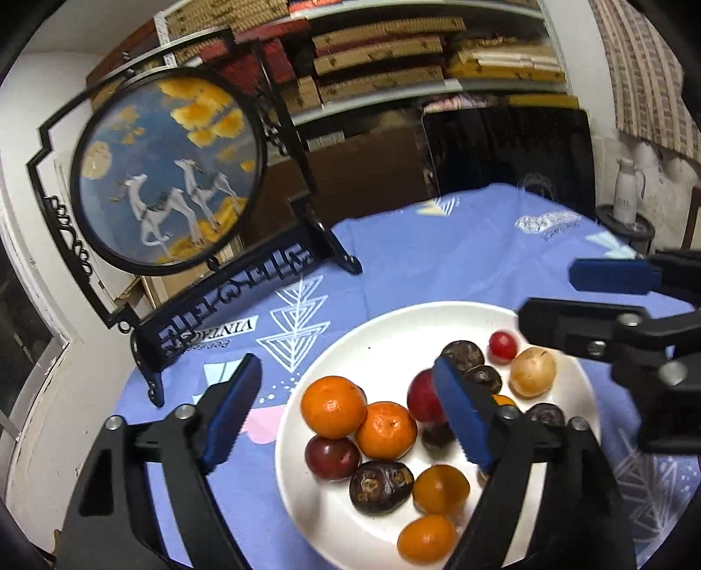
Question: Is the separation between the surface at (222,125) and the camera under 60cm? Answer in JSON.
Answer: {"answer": true}

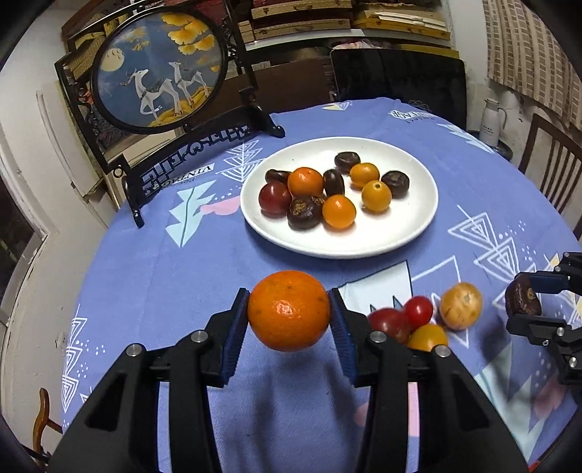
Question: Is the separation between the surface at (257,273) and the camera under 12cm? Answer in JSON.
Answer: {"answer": false}

